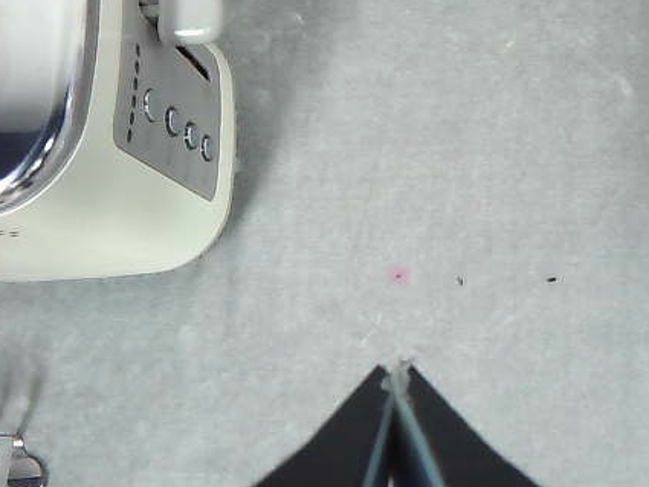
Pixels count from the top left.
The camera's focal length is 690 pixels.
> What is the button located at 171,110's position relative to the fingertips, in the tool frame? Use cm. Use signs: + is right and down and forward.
(-10.8, -1.5, +20.7)
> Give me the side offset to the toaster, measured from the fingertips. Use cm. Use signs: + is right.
-12.2
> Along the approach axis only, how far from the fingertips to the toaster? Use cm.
14.0
